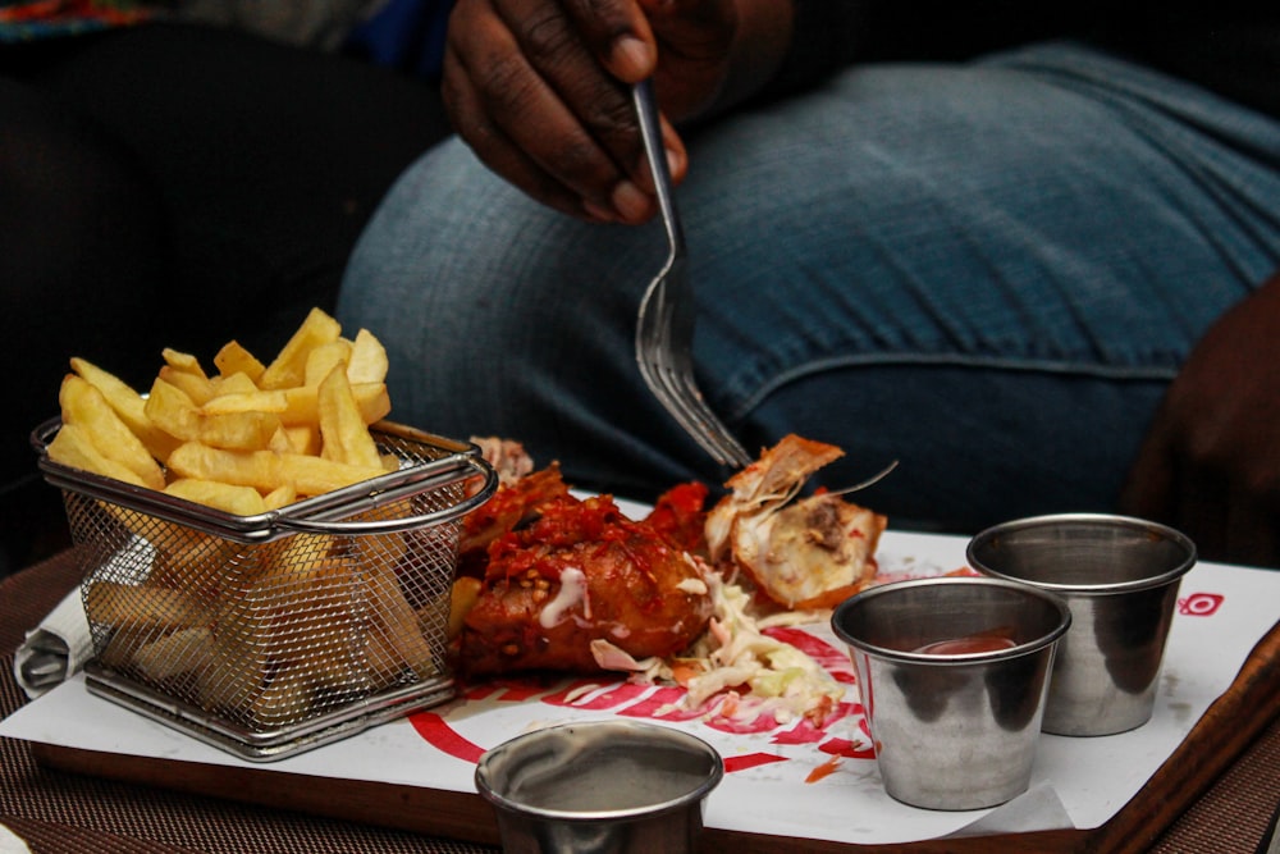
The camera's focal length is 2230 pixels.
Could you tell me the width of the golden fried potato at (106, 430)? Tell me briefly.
Side to side, the width of the golden fried potato at (106, 430) is about 1.1 cm.
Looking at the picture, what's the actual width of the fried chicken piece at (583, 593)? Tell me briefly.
The physical width of the fried chicken piece at (583, 593) comes out to 5.2 cm.
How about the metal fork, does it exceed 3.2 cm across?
no
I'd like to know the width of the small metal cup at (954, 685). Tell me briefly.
The width of the small metal cup at (954, 685) is 6.0 cm.
